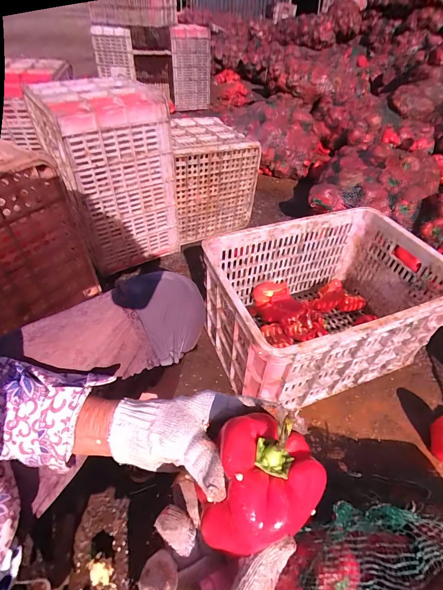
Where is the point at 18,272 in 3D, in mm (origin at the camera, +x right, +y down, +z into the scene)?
(-366, -41, 551)

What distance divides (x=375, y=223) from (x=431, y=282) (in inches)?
8.50

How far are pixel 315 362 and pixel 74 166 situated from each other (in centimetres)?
70.9

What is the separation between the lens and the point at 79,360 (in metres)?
0.336

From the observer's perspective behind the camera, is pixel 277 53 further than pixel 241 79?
No

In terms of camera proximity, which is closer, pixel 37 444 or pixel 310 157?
pixel 37 444

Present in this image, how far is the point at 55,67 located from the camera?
0.955m

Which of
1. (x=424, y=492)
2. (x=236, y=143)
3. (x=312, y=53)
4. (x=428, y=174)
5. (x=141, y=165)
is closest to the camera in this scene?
(x=424, y=492)

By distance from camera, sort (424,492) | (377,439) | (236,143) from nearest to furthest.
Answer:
(424,492) < (377,439) < (236,143)

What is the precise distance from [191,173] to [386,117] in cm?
130.6

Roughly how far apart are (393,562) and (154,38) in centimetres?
249.8

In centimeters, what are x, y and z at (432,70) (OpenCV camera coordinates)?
(114.4, -121.5, 165.4)

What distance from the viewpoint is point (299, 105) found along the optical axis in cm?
198.9

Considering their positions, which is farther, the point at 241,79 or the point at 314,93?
the point at 241,79

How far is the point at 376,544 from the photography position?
41.6cm

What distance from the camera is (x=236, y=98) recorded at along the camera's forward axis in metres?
2.198

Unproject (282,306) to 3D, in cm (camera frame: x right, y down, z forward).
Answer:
(18.0, 3.3, 89.7)

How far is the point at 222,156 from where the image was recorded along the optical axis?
96.3cm

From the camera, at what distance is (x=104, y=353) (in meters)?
0.344

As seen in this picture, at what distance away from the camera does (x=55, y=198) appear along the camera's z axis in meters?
0.548

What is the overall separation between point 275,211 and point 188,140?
536mm

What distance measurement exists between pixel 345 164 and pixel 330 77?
0.883m

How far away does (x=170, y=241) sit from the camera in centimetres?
106.7
